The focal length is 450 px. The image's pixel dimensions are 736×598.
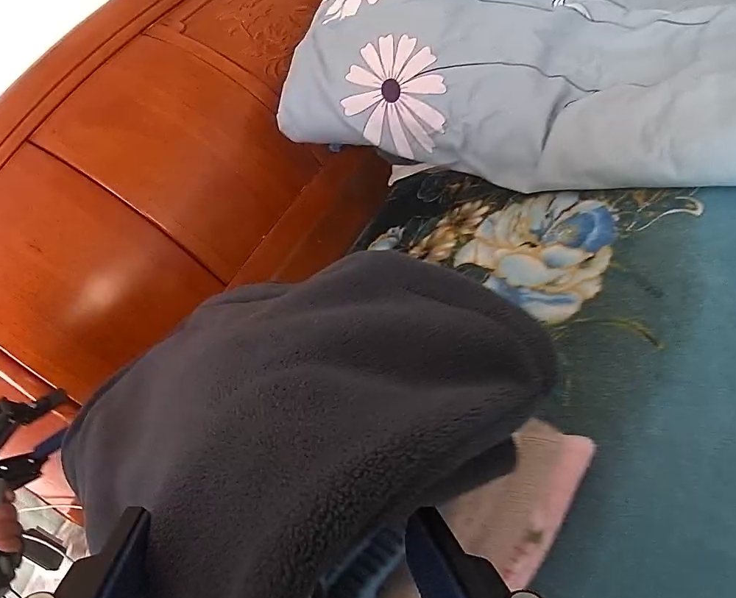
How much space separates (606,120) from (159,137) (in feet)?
1.872

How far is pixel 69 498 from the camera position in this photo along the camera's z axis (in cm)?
48.9

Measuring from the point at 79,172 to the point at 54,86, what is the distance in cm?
17.5

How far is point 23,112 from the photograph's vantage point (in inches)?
19.40

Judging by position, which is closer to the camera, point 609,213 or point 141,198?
point 609,213

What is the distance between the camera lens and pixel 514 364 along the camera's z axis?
0.129 metres

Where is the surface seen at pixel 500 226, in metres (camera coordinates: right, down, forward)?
(0.155, -0.088, 0.505)

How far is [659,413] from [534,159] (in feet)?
1.033

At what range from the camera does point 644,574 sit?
0.179 meters

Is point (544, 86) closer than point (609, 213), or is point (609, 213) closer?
point (609, 213)

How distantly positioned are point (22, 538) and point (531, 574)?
41.9 cm

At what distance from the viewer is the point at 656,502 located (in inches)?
8.07

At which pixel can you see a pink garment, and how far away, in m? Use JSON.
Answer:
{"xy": [517, 517], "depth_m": 0.217}

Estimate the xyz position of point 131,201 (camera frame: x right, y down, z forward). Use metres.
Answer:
(-0.314, -0.148, 0.552)

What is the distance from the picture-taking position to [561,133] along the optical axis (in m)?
0.435

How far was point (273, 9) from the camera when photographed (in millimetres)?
691

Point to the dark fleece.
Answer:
(310, 421)

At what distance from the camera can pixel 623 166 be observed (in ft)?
1.273

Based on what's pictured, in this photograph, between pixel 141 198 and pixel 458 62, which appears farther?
pixel 141 198
